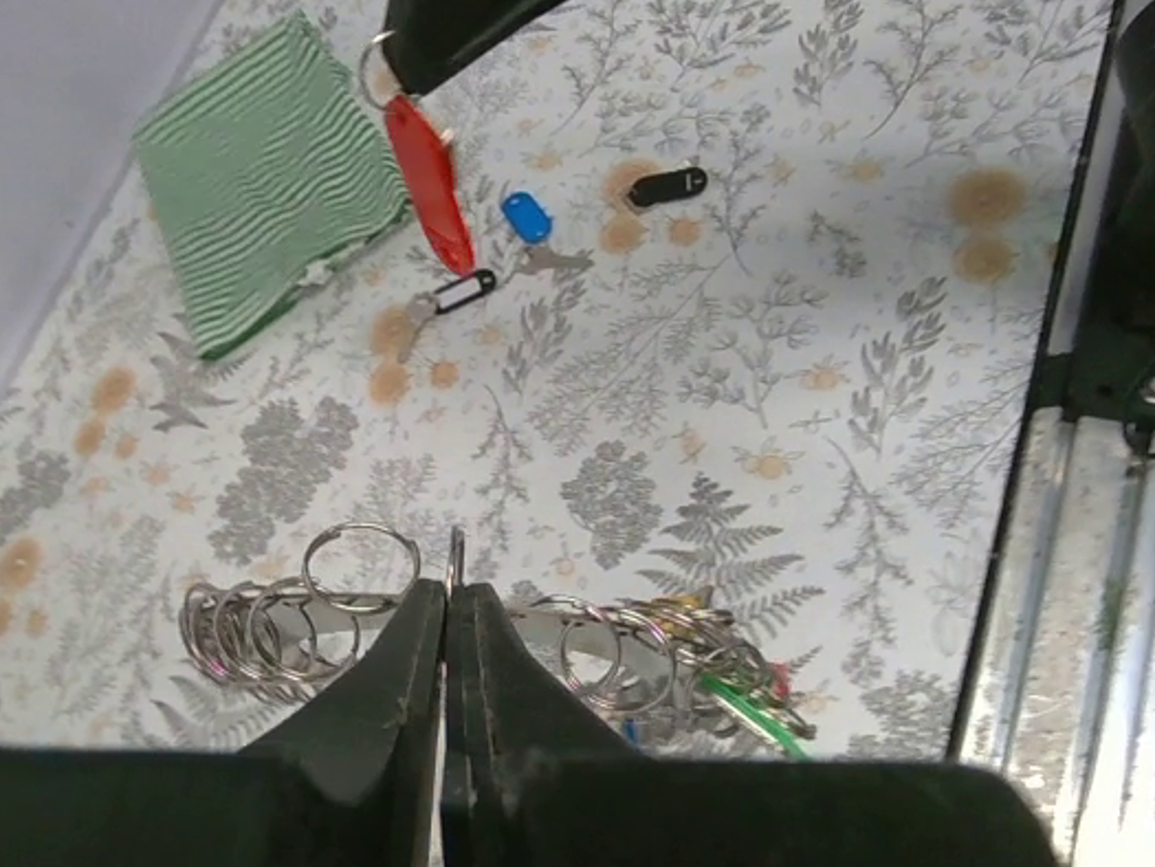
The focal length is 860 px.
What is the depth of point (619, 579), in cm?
45.8
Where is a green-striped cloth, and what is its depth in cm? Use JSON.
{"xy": [273, 179], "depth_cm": 66.0}
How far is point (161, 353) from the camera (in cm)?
64.7
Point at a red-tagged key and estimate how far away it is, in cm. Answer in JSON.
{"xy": [425, 163], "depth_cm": 19.8}
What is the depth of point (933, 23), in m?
0.519
